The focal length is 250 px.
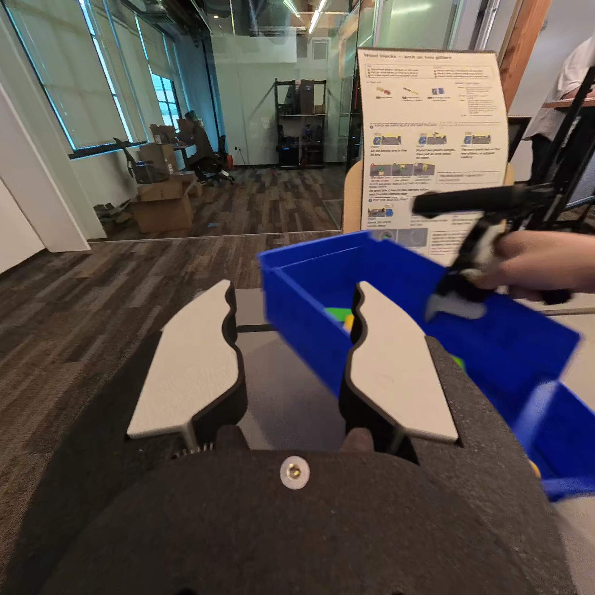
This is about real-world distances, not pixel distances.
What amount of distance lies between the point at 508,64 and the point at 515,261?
312.9 centimetres

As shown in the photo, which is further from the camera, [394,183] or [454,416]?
[394,183]

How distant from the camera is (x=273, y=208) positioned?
379.3 cm

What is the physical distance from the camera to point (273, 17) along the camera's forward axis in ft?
15.96

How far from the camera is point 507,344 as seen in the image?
0.30m

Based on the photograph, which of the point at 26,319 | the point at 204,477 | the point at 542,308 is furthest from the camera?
the point at 26,319

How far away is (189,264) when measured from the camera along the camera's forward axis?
2403mm

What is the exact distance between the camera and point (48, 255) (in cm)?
262.0

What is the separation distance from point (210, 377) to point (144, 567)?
0.128 feet

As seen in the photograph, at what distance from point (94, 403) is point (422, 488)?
0.08 m

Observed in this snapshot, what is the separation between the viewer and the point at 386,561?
0.04 meters

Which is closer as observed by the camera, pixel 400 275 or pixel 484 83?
pixel 400 275

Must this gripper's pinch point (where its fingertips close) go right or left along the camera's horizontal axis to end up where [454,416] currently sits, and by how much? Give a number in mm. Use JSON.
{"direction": "right", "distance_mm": 41}

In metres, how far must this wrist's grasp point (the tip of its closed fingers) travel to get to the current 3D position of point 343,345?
0.10

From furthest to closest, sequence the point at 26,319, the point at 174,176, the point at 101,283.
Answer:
the point at 174,176 → the point at 101,283 → the point at 26,319

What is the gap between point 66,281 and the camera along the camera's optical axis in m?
2.19

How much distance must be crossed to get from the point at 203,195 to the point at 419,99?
474.4 centimetres

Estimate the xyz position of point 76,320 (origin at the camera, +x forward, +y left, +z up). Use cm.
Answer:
(175.4, 155.4, -16.2)

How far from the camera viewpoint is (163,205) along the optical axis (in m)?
2.96

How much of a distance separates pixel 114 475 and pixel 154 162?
5478 mm

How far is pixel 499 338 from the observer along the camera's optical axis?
0.987 feet

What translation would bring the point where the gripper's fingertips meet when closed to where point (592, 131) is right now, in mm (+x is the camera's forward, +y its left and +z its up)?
(1680, -2160, 1203)

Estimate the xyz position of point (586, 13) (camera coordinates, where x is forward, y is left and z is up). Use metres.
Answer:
(3.282, -3.800, 3.730)

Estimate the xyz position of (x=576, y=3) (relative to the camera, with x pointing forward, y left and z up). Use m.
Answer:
(3.235, -3.613, 3.805)

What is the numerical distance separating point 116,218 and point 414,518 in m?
4.19

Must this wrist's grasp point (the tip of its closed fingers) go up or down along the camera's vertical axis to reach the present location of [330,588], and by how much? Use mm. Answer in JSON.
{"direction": "down", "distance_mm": 51}
